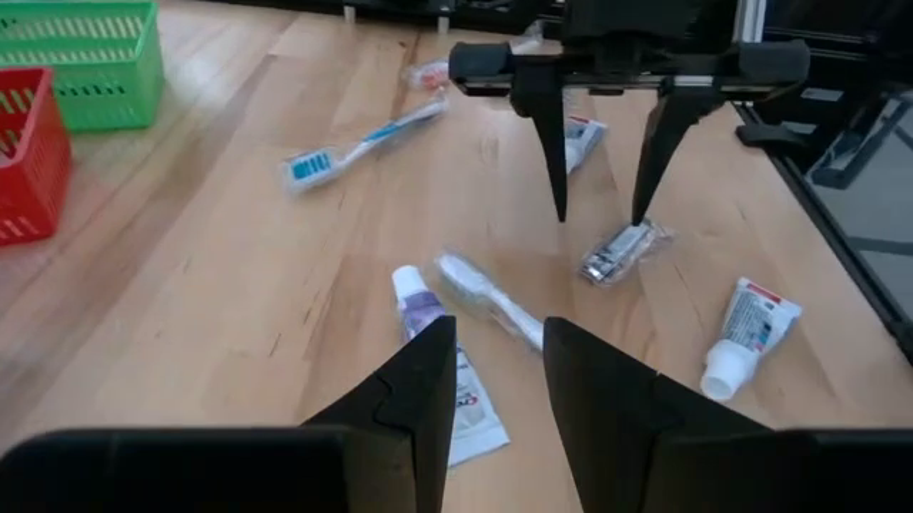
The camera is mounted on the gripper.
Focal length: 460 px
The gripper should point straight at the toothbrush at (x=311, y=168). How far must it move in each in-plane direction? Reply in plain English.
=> That's 11.2cm left and 0.7cm up.
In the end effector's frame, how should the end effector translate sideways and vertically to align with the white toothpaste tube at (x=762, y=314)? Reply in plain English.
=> Move 16.5cm right and 6.5cm down.
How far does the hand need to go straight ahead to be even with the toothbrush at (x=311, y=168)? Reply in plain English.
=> It's 22.0cm.
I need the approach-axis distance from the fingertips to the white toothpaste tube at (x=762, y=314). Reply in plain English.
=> Around 14.4cm to go.
